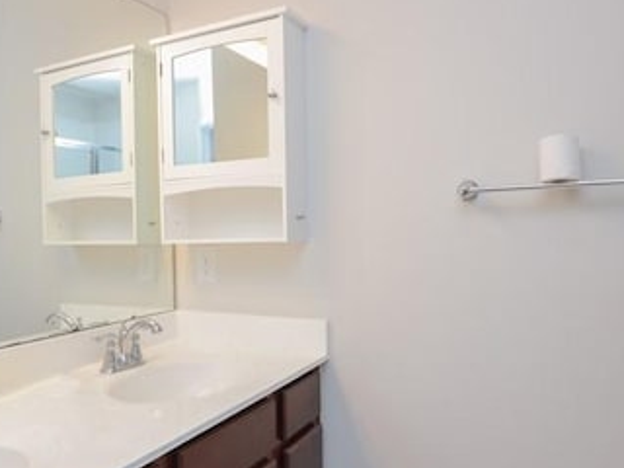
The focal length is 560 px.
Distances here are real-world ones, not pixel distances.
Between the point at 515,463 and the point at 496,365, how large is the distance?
10.1 inches

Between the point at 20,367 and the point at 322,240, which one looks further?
the point at 322,240

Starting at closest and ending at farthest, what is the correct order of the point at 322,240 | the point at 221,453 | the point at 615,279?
the point at 221,453, the point at 615,279, the point at 322,240

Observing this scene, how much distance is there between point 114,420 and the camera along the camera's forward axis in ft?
3.65

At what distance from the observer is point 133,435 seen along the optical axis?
102cm

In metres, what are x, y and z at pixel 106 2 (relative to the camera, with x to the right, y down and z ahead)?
(-0.65, -0.72, 1.69)

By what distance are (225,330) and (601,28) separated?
1311mm

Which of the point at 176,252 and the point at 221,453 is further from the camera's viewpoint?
the point at 176,252

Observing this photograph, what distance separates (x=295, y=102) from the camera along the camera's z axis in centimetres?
169

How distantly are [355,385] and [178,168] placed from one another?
0.86 metres

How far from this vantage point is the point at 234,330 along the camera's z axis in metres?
1.84

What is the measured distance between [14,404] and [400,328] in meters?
1.04

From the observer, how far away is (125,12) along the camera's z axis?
177cm

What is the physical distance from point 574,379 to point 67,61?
161cm

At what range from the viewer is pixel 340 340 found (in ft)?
5.67

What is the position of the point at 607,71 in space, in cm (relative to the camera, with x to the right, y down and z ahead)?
(67, -38, 146)

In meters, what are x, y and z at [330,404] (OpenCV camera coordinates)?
(0.05, 0.52, 1.74)

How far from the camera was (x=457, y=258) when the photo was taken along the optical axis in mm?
1596

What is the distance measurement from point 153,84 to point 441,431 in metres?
1.42

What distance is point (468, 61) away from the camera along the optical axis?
158 cm

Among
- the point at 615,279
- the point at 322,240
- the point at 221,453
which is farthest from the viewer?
the point at 322,240

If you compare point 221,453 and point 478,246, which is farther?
point 478,246

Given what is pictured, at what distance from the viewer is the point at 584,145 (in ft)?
4.87
